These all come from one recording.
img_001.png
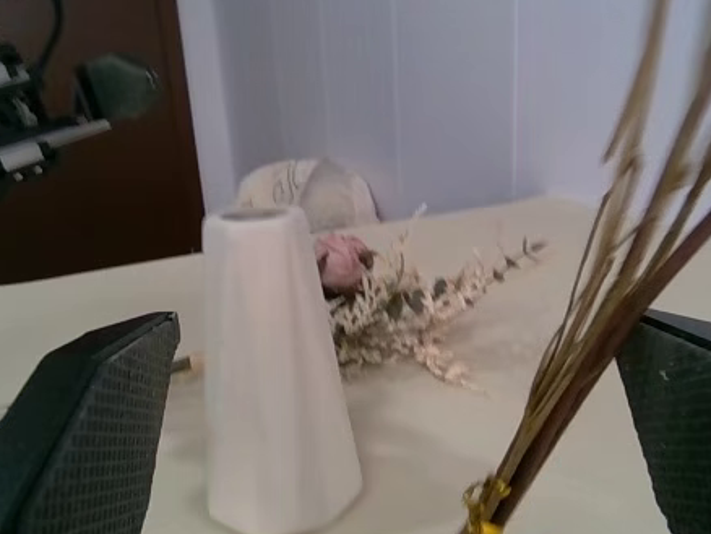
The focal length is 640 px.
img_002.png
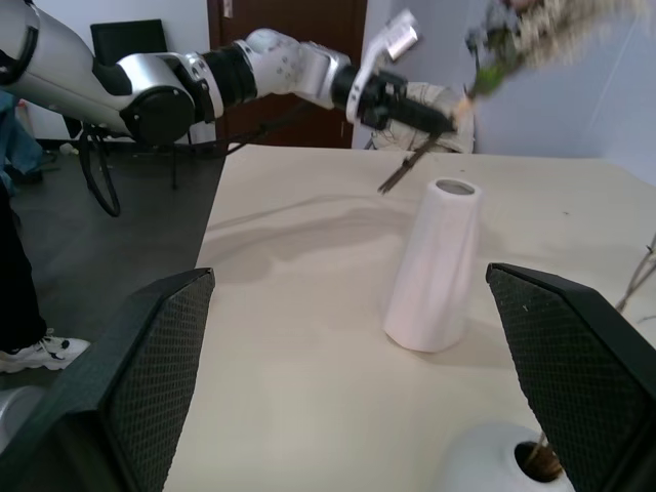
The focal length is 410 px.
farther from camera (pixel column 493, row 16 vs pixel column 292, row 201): pixel column 292, row 201
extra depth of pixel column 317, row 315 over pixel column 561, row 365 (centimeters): 31.5
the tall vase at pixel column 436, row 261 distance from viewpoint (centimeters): 31.7
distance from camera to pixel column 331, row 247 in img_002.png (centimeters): 48.8
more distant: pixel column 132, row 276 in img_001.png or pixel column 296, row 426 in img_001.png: pixel column 132, row 276 in img_001.png
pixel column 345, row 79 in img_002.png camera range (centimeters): 42.2
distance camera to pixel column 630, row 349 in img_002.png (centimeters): 6.3
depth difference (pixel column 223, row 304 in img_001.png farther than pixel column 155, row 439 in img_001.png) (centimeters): 18.2
